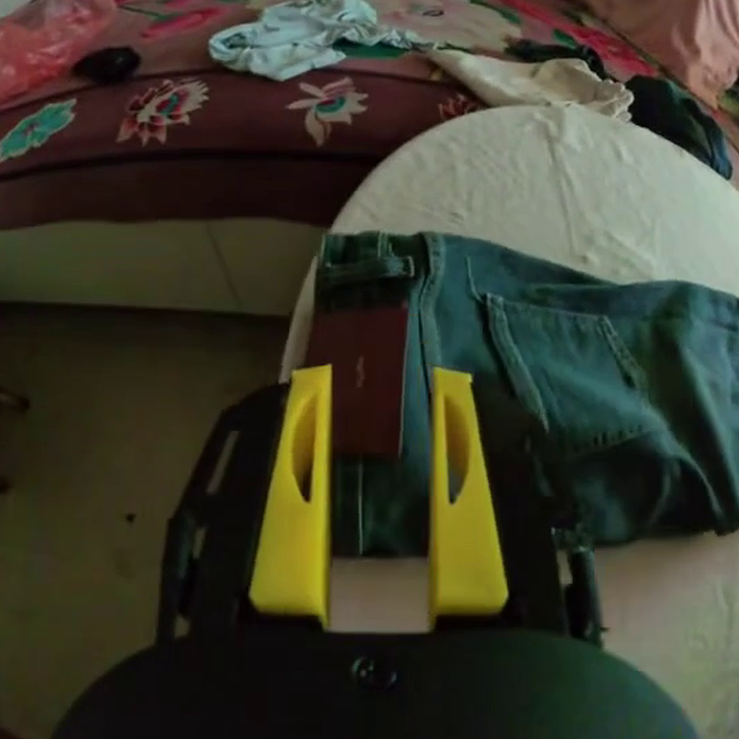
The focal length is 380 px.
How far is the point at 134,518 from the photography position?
3.540 feet

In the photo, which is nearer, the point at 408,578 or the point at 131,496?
the point at 408,578

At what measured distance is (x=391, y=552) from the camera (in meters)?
0.260

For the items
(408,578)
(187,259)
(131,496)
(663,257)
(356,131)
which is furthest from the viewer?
(131,496)

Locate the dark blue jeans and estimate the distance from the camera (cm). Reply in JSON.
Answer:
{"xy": [622, 379], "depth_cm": 33.1}

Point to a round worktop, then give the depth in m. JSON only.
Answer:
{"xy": [567, 188], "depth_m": 0.483}

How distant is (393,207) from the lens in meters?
0.424

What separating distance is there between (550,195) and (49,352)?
1.715m

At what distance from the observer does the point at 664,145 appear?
616mm

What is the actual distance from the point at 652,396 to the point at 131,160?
869mm

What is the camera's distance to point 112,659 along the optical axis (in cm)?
88.2

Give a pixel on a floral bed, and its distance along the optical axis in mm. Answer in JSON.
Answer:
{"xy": [172, 107], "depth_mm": 583}

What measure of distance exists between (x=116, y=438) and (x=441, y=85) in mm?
1417

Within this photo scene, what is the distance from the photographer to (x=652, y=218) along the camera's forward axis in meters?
0.491

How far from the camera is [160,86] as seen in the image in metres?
0.611

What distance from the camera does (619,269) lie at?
0.432 m

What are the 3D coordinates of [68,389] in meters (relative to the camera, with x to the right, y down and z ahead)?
(-1.138, 0.067, 1.189)

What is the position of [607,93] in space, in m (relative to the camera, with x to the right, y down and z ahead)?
(0.558, -0.662, 0.663)

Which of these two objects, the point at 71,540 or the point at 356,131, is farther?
the point at 71,540

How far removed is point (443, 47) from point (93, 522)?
1.806m
